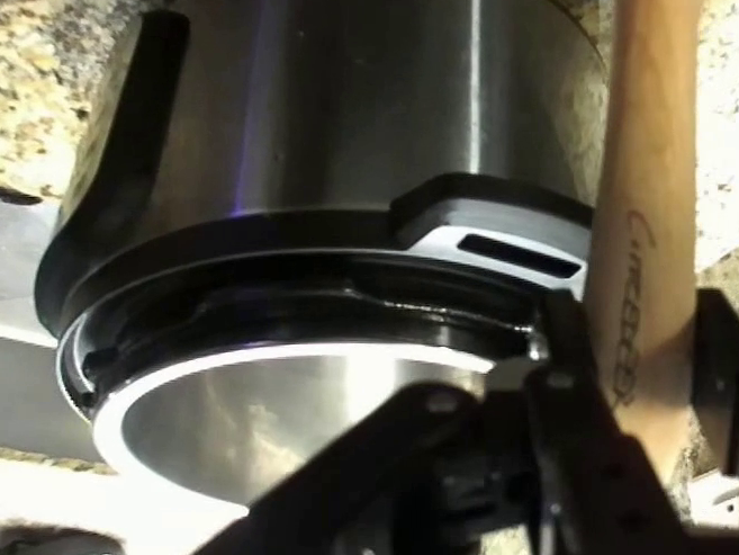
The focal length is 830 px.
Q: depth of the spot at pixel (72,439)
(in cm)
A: 101.9
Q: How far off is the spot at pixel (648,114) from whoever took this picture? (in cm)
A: 15.2
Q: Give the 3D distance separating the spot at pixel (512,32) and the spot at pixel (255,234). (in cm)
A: 13.9
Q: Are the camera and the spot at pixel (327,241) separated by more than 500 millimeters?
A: No
